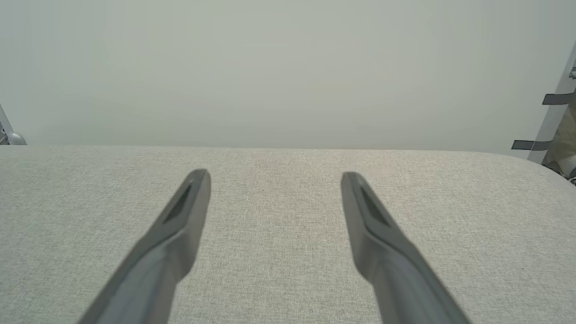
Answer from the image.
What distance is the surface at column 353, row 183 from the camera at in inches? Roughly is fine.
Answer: 4
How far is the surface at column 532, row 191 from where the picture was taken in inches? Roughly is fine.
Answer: 16
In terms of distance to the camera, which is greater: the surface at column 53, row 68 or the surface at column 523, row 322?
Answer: surface at column 53, row 68
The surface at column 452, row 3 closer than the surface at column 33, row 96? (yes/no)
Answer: yes
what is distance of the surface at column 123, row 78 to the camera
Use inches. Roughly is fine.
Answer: 26
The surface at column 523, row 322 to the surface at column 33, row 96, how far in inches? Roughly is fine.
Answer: 37
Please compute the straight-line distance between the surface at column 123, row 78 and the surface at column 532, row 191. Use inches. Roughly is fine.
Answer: 28
